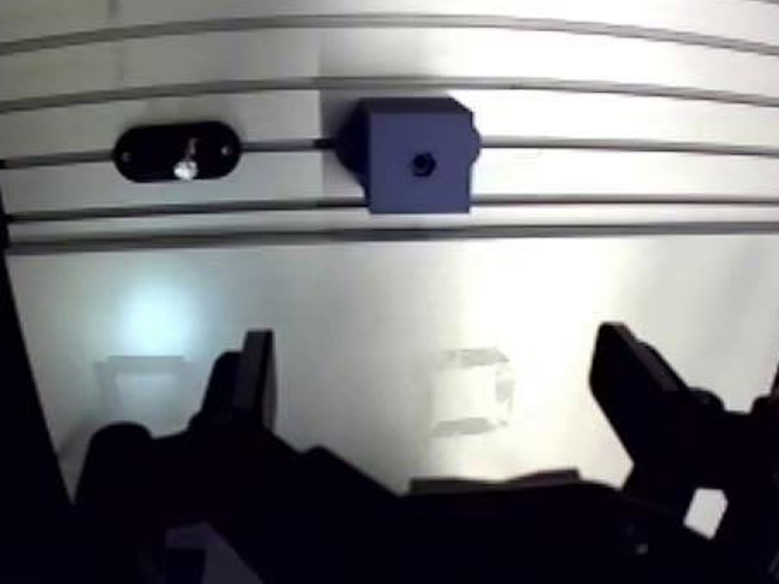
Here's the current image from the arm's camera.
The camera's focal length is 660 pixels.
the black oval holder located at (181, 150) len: 4.1 inches.
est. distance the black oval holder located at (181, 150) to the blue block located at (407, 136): 7.0 inches.
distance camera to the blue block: 17.8 inches.
